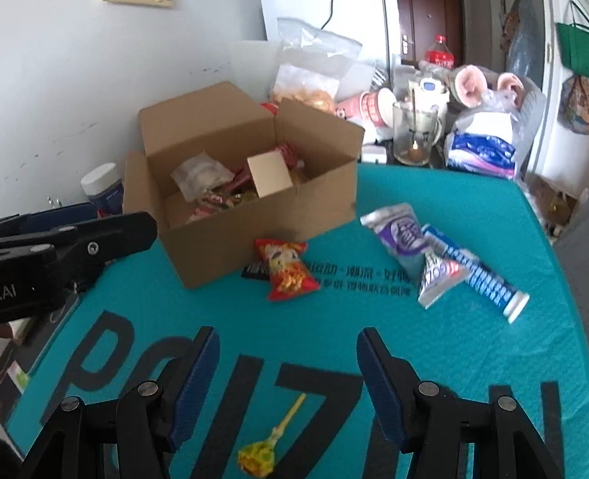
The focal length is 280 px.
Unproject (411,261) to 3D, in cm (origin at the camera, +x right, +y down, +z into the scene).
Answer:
(11.6, 2.1, 26.4)

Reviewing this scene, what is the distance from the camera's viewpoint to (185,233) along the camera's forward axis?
0.837 ft

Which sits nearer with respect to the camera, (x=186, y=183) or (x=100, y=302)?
(x=100, y=302)

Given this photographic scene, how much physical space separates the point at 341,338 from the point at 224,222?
15.4cm

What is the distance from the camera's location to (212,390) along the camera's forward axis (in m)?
0.209

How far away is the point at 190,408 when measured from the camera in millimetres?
72

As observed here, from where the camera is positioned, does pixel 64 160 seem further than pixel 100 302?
Yes

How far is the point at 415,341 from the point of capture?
0.224 metres

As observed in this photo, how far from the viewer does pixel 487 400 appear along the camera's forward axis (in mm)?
165

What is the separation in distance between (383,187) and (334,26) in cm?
81.4

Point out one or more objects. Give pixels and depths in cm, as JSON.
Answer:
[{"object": "teal mat", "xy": [340, 358], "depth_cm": 22.2}]

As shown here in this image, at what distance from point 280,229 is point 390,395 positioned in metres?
0.251

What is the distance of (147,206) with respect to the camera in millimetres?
272

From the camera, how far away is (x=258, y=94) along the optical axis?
27.01 inches

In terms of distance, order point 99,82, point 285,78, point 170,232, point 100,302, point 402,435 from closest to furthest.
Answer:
point 402,435 → point 170,232 → point 100,302 → point 99,82 → point 285,78

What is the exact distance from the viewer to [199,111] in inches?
19.36

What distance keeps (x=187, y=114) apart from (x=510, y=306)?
584 mm

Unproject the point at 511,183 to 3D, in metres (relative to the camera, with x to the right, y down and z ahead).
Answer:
(0.380, -0.105, 0.384)
